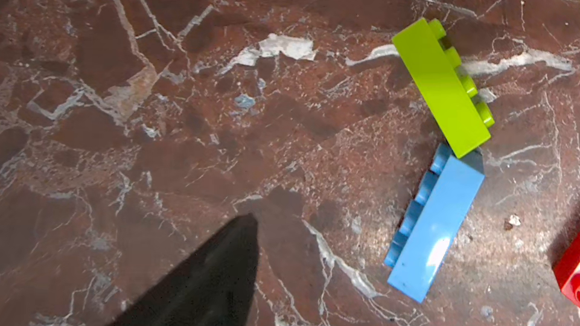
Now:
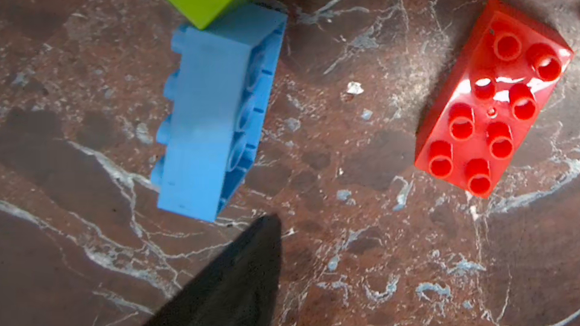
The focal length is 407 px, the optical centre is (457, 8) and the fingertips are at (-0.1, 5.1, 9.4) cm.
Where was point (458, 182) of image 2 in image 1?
out of view
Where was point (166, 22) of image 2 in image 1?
[401, 145]
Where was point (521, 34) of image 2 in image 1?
out of view
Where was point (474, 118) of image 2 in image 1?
out of view
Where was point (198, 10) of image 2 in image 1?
[462, 147]
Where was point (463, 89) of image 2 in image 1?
out of view
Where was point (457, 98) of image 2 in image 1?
out of view
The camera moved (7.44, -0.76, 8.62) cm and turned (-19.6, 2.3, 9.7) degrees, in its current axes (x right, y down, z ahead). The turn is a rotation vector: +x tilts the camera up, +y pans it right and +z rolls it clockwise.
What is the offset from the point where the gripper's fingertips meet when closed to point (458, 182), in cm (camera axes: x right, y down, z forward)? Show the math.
Match in image 1: out of view, so can't triangulate
Depth by eye ≈ 15.4 cm
Right of the camera ≈ 0.0 cm
Down from the camera ≈ 6.1 cm
Offset = (right, down, depth) − fingertips = (0.0, 6.1, 15.4) − (-0.1, 5.1, 9.4) = (0.1, 1.0, 6.0) cm
Between the fingers? no
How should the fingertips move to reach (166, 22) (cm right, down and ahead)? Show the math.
Match in image 1: (401, 145)
Lens distortion: small
Without the rotation = (401, 145) rotated by (19.6, -2.3, -9.7) degrees = (399, 10)
Shift in x = 399 − 166 = 233 px
Pixels from centre = 399 − 457 = -58 px
Depth = (focal length × move right − pixels from centre × move ahead) ÷ shift = (407 × 7.44 − (-58) × 8.62) ÷ 233 = (3028.08 − (-499.96)) ÷ 233 = 3528.04 ÷ 233 = 15.1 cm
Right of the camera = (x − centre x) × depth ÷ focal length = (166 − 457) × 15.1 ÷ 407 = -10.8 cm
Down from the camera = (y − centre y) × depth ÷ focal length = (22 − 8) × 15.1 ÷ 407 = 0.5 cm
Offset = (right, down, depth) − fingertips = (-10.8, 0.5, 15.1) − (-0.1, 5.1, 9.4) = (-10.7, -4.6, 5.7) cm
Between the fingers? no
